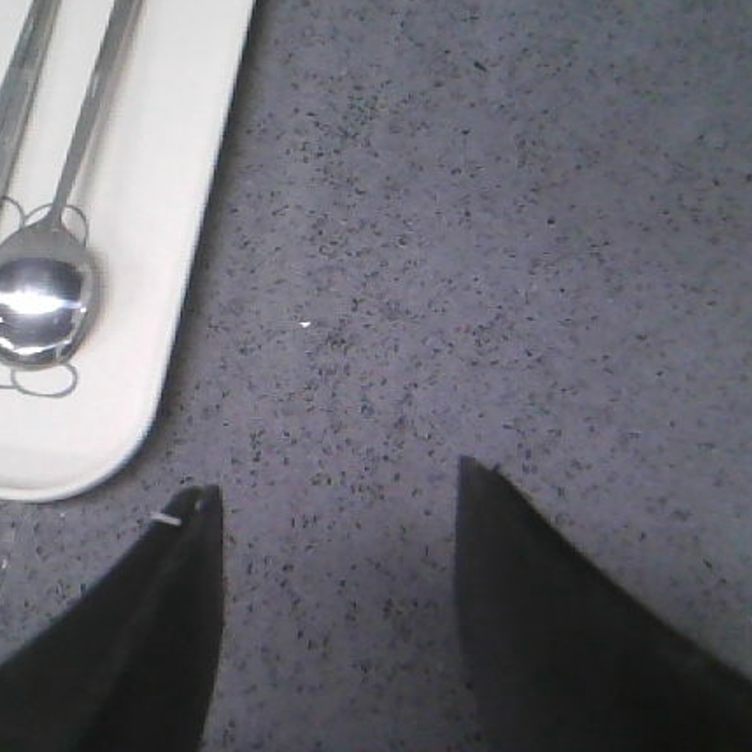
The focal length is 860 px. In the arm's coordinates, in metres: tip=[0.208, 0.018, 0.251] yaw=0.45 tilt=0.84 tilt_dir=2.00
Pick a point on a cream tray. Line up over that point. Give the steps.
Cream tray: at (151, 290)
Where the gripper would land: (338, 663)
Error right in the image ≈ -0.062 m
Error up in the image ≈ 0.118 m
Image right, in the arm's axes = (cos(yaw), sin(yaw)) = (cos(0.45), sin(0.45)) = (0.900, 0.435)
Image up, in the arm's axes = (-sin(yaw), cos(yaw)) = (-0.435, 0.900)
Move = error right × image right + error up × image up = -0.062 × (0.900, 0.435) + 0.118 × (-0.435, 0.900) = (-0.107, 0.079) m
New position = tip + move = (0.208, 0.018) + (-0.107, 0.079) = (0.101, 0.097) m
Distance to move = √((-0.107)² + 0.079²) = 0.133 m
Lined up already (within 0.02 m)? 0.133 ≥ 0.02, so no
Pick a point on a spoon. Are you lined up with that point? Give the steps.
Spoon: at (39, 297)
Where the gripper would land: (338, 663)
Error right in the image ≈ -0.097 m
Error up in the image ≈ 0.112 m
Image right, in the arm's axes = (cos(yaw), sin(yaw)) = (cos(0.45), sin(0.45)) = (0.900, 0.435)
Image up, in the arm's axes = (-sin(yaw), cos(yaw)) = (-0.435, 0.900)
Move = error right × image right + error up × image up = -0.097 × (0.900, 0.435) + 0.112 × (-0.435, 0.900) = (-0.136, 0.059) m
New position = tip + move = (0.208, 0.018) + (-0.136, 0.059) = (0.072, 0.077) m
Distance to move = √((-0.136)² + 0.059²) = 0.148 m
Lined up (within 0.02 m)? 0.148 ≥ 0.02, so no
